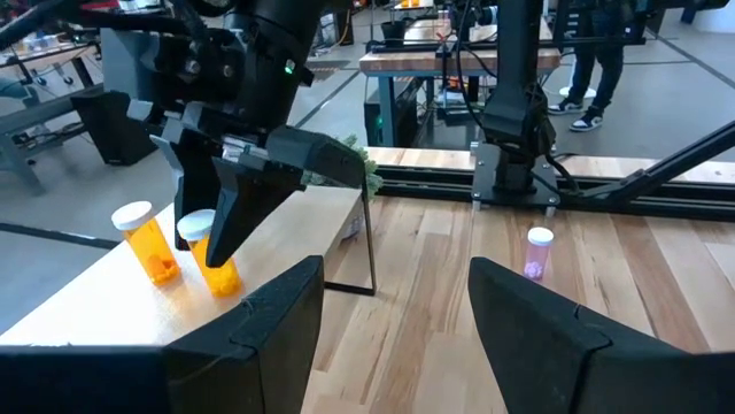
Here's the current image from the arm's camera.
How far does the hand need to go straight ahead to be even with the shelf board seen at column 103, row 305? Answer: 13.6 cm
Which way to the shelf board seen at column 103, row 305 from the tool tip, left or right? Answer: Left
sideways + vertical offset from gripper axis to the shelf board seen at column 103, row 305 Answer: Left by 20.9 cm / down by 10.5 cm
